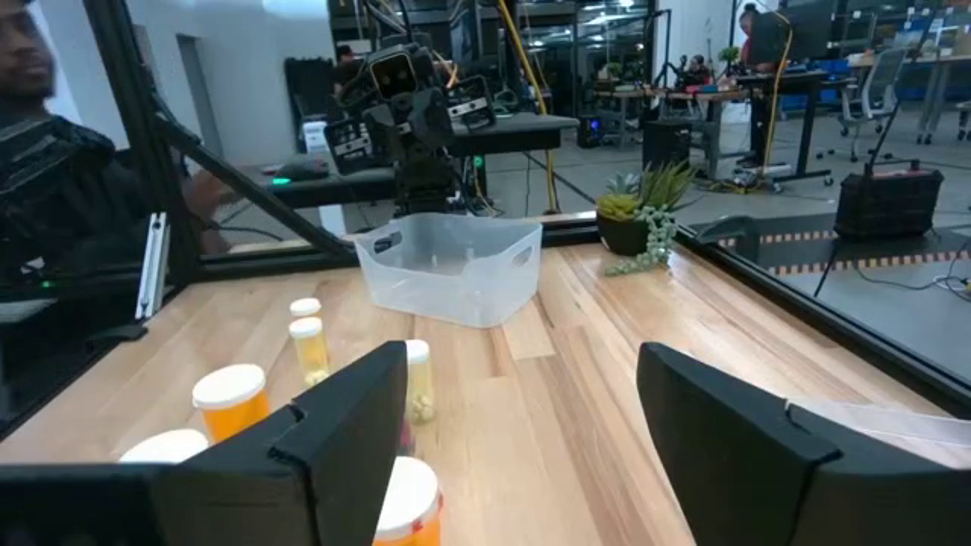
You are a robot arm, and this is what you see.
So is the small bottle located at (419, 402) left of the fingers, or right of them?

left

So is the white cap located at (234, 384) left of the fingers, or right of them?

left

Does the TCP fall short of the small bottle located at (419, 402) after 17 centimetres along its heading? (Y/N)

Y

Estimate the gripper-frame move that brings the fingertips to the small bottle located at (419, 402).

left by 6.0 centimetres; down by 17.2 centimetres; forward by 23.1 centimetres

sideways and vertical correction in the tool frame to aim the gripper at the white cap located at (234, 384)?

left by 18.4 centimetres; down by 13.5 centimetres

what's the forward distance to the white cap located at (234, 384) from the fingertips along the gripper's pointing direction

19.8 centimetres

